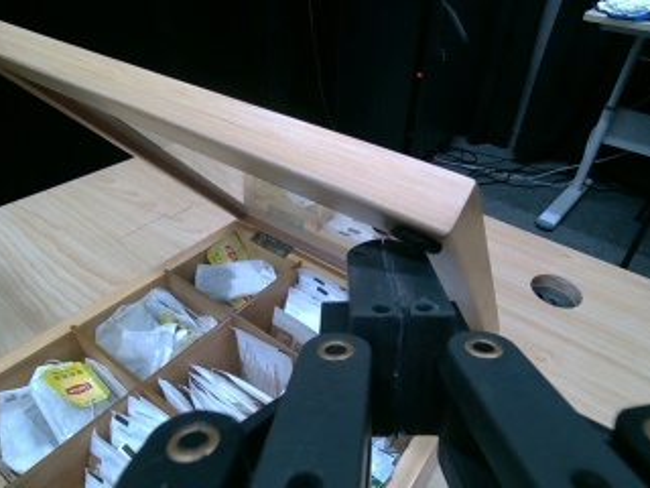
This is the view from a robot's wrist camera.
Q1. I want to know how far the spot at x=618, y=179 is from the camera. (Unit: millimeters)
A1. 2018 mm

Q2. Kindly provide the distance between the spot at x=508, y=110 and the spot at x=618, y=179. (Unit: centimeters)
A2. 61.6 cm

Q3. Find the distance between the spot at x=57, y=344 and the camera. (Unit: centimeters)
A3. 27.3 cm

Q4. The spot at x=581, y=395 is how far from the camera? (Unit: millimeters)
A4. 335 mm

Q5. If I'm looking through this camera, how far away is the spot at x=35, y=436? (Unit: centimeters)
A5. 24.1 cm

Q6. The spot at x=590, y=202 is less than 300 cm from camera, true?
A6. Yes

